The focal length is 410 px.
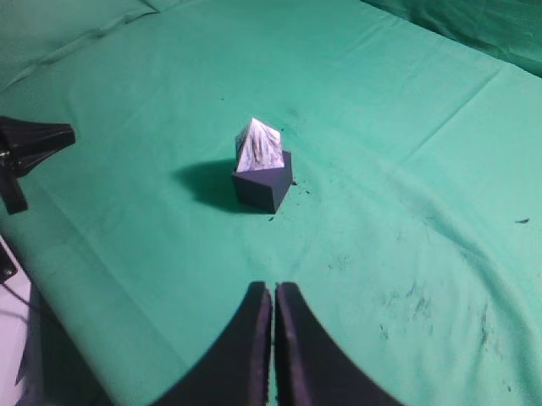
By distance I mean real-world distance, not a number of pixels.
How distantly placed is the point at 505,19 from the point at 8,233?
81.8 centimetres

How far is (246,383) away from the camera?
0.069 m

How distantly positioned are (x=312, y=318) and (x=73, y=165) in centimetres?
62.4

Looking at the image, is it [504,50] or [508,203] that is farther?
[504,50]

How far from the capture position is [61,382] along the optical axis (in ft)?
1.481

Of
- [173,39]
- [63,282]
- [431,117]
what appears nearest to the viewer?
[63,282]

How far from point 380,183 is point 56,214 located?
447mm

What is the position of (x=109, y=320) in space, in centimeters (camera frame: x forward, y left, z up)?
(47.7, 18.6, -15.1)

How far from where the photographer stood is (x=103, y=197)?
1.921 feet

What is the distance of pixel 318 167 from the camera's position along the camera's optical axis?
599 millimetres

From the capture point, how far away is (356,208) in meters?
0.551

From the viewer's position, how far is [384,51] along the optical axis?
2.482 feet

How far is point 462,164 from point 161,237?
1.383 feet

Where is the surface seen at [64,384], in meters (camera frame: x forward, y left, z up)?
(0.450, 0.224, -0.212)

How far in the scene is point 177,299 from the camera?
0.485 m

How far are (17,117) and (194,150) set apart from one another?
0.327m

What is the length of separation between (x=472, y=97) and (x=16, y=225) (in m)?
0.695

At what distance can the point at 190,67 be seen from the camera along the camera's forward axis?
2.492ft

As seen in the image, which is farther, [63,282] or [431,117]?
[431,117]

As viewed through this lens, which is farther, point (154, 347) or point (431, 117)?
point (431, 117)

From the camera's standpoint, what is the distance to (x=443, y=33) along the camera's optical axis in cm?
76.7

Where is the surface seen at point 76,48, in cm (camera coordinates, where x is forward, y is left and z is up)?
(77.1, 36.1, 25.6)

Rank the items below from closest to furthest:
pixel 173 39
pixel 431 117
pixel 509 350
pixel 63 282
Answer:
pixel 509 350
pixel 63 282
pixel 431 117
pixel 173 39
